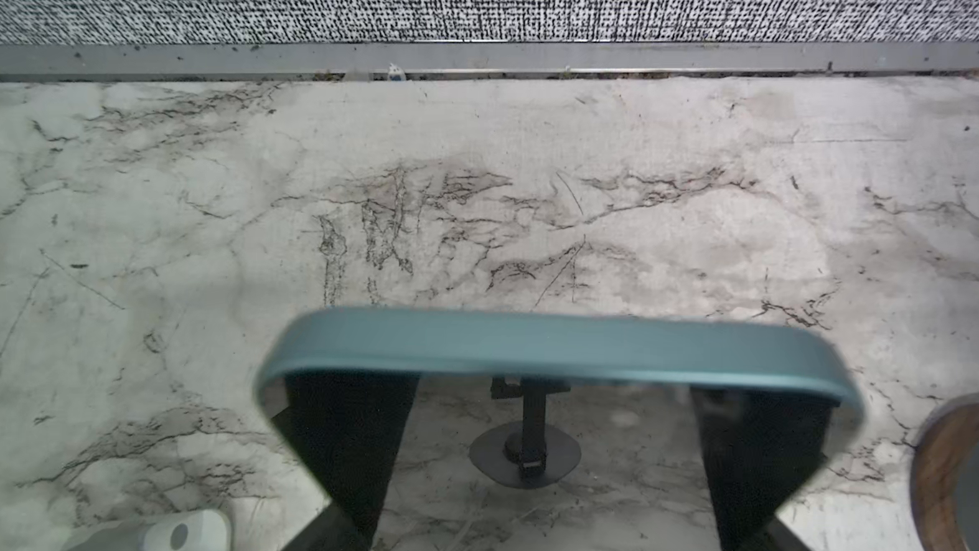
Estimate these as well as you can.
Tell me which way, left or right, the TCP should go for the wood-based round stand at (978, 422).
Right

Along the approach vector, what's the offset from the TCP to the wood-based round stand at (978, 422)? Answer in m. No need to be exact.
0.08m

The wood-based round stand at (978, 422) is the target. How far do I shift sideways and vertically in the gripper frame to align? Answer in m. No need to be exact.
Right 0.21m; down 0.06m

